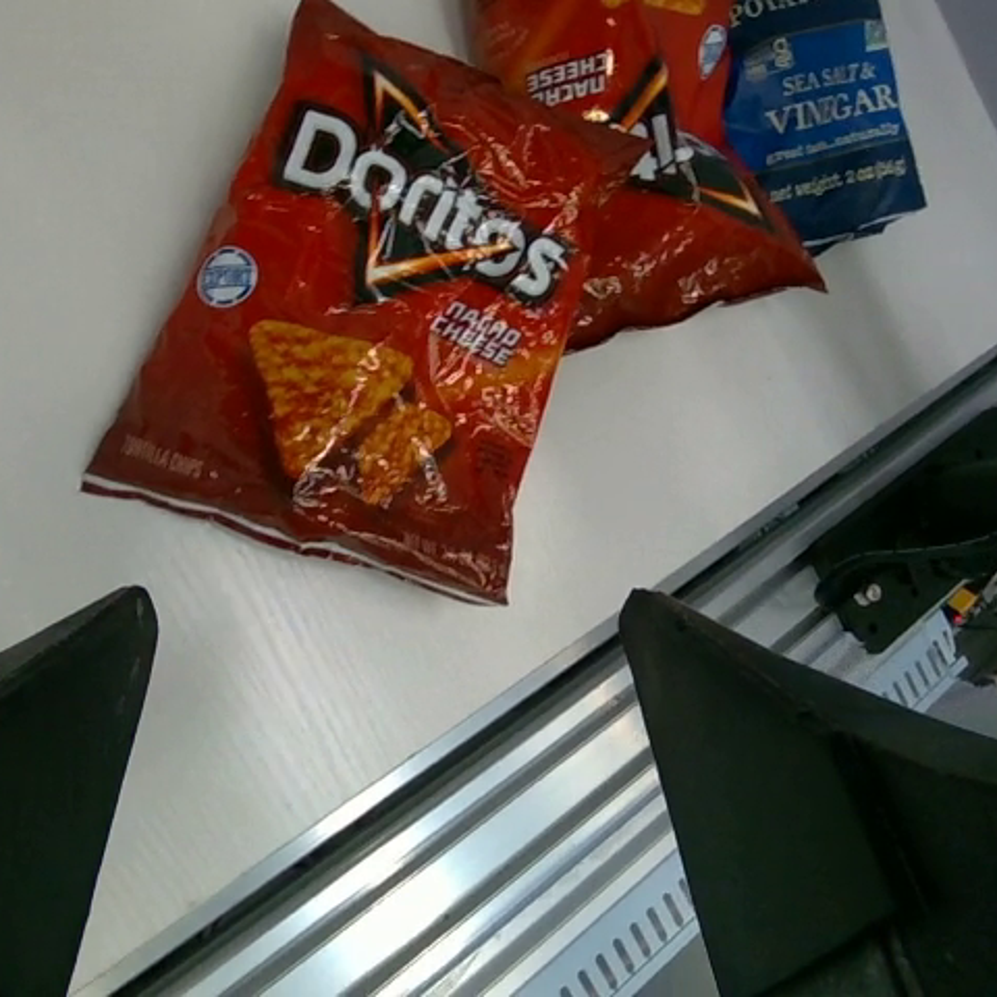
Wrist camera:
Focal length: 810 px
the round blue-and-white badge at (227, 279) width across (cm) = 2.3
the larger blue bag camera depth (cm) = 44.1
